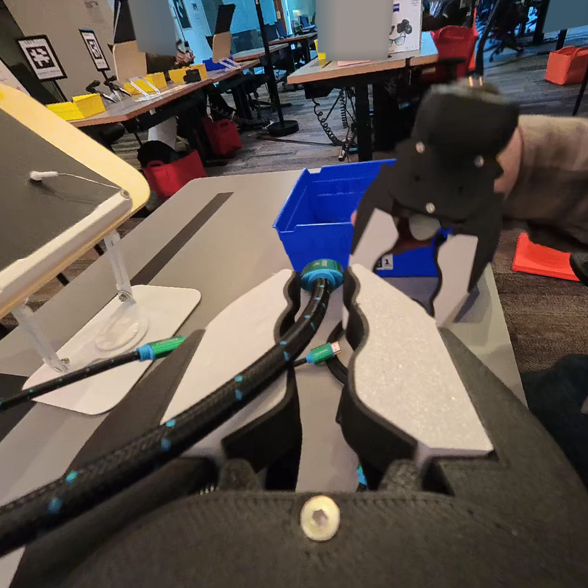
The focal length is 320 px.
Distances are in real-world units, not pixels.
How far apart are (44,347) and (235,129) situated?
12.046ft

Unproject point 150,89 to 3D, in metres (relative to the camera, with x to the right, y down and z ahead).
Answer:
(-1.083, -1.592, 2.615)

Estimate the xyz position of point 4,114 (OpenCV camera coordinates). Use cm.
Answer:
(-35.1, -22.2, 43.2)

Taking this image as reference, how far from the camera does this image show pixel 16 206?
37.6 cm

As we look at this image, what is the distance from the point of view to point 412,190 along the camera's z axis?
8.87 inches

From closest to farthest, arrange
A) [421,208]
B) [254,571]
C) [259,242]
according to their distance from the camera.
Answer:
[254,571], [421,208], [259,242]

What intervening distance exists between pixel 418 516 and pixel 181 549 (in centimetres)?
3.5

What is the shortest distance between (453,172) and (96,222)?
15.23 inches

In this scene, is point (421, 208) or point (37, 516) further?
point (421, 208)

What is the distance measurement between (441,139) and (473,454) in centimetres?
14.4

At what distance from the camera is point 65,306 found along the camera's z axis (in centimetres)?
60.6

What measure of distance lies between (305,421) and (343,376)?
63 mm

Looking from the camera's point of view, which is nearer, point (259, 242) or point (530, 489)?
point (530, 489)

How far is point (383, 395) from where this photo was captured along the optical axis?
0.232ft

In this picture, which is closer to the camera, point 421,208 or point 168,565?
point 168,565

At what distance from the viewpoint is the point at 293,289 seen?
0.115 m

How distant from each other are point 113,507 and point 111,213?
0.431m

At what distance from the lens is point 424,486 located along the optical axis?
2.39 inches

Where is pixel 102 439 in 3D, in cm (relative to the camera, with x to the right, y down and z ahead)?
(-3.8, 3.0, 6.8)

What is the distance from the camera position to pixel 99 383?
438 mm

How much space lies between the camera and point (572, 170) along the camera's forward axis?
250mm

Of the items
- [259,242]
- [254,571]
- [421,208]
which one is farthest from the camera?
[259,242]

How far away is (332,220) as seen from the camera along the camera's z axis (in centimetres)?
63.6
